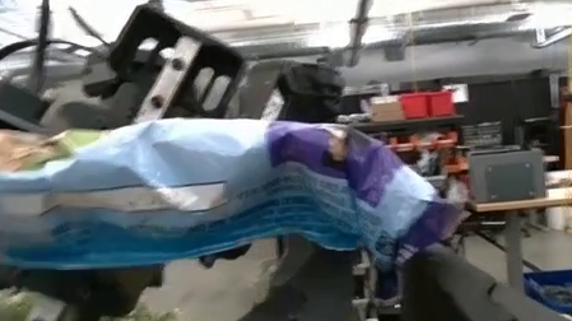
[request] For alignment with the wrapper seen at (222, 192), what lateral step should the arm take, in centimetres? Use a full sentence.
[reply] In the left-right direction, the wrapper seen at (222, 192) is displaced from the claw by 3.9 centimetres left.
